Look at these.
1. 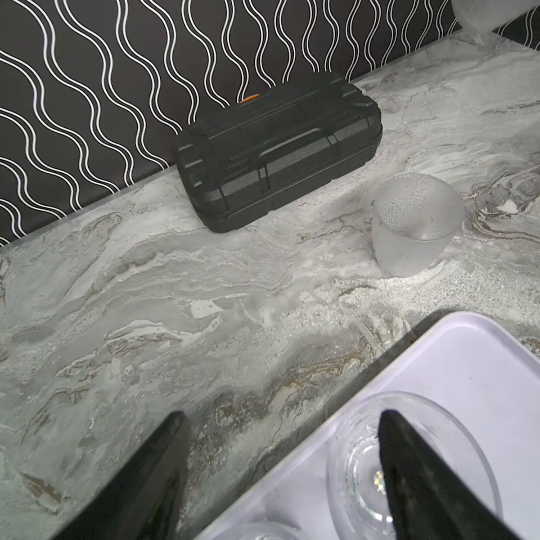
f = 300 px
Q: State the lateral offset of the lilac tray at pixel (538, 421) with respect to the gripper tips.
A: Right by 0.194 meters.
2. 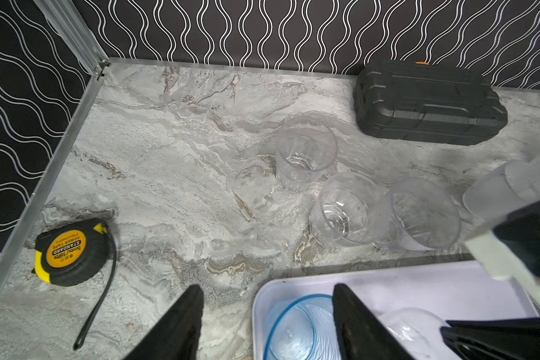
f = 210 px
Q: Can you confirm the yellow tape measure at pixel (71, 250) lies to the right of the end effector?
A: Nope.
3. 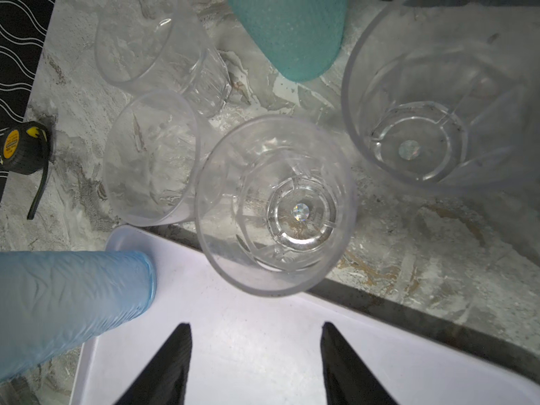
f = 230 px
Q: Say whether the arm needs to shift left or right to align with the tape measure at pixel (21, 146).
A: Left.
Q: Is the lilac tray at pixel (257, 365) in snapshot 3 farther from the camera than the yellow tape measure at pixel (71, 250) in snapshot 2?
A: Nope.
